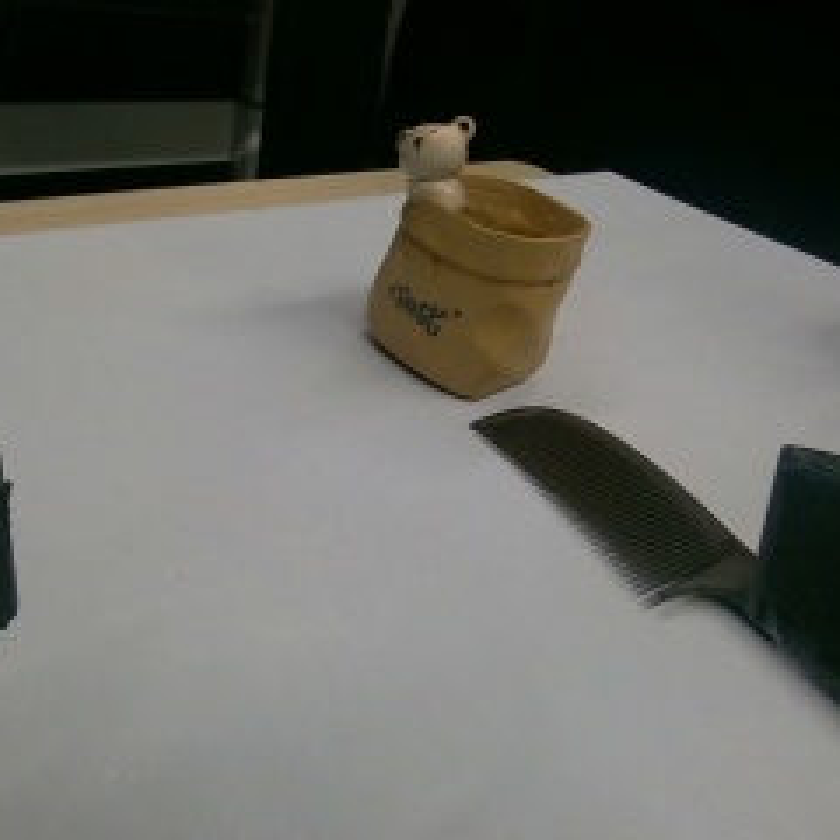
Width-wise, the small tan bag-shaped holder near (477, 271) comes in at 7.4 cm.
